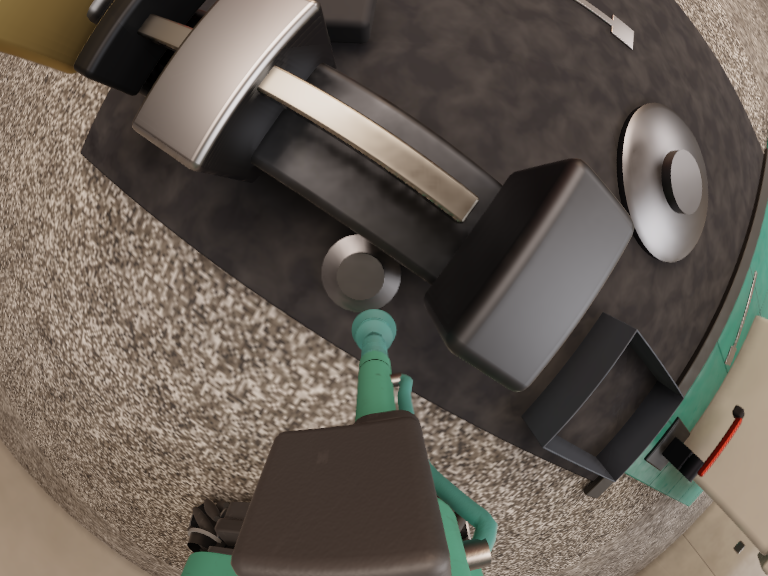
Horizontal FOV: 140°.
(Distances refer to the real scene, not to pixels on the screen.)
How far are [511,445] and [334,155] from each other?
49.4 centimetres

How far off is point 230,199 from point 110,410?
49.8cm

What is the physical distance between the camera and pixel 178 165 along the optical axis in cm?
31.7

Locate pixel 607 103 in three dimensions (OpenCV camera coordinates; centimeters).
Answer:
(31.9, -26.3, 31.3)

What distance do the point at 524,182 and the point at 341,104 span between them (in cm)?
14.9

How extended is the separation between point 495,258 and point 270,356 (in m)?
0.319

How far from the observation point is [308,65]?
0.220 meters

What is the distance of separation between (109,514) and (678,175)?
155.2 cm

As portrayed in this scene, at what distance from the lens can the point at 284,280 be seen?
357 mm

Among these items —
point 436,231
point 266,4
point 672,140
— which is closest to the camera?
point 266,4

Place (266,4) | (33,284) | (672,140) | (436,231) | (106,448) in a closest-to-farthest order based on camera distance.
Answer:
(266,4), (436,231), (672,140), (33,284), (106,448)

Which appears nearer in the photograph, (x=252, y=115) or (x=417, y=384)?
(x=252, y=115)

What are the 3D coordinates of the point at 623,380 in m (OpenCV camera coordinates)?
(0.415, 0.160, 0.417)

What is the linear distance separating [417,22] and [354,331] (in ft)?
1.207

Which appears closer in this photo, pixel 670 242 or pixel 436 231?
pixel 436 231

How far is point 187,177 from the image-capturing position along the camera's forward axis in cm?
32.1

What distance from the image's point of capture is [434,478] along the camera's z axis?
0.279 feet

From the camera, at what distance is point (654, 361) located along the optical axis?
34.6cm

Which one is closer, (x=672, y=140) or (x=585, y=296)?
(x=585, y=296)

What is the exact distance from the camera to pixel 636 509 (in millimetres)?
570

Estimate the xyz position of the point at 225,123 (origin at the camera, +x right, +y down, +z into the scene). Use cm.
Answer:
(-11.1, -11.6, 18.0)

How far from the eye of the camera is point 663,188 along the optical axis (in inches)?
12.46

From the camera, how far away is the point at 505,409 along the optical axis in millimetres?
412
